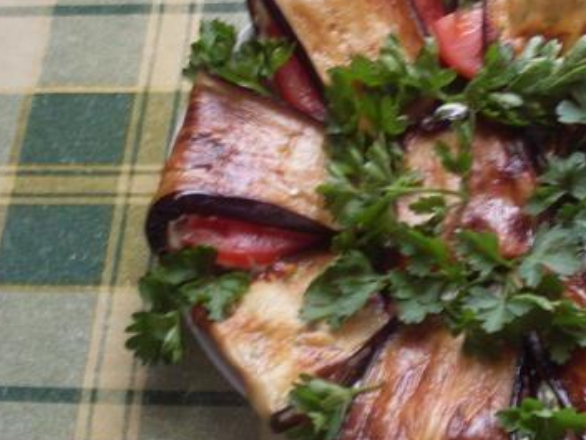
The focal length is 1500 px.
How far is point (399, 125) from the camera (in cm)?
57.6
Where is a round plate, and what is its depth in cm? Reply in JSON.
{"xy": [219, 357], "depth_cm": 55.0}
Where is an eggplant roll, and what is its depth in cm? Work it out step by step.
Position in the image: (432, 415)
Endpoints: (346, 420), (517, 400)
Apparent span = sqrt((517 - 346)**2 + (420 - 400)**2) = 172 px
Actual span ~ 6.0 cm
Depth = focal length * actual span / apparent span = 1500 * 6.0 / 172 = 52.3 cm
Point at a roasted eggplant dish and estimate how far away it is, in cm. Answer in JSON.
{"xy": [467, 208], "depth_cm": 56.6}
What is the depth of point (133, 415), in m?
0.60
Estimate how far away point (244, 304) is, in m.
0.55
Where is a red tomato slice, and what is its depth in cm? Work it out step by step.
Position in the image: (239, 239)
Endpoints: (173, 231), (319, 243)
Apparent span = sqrt((319 - 173)**2 + (243 - 231)**2) = 146 px
Actual span ~ 5.5 cm
Depth = focal length * actual span / apparent span = 1500 * 5.5 / 146 = 56.5 cm
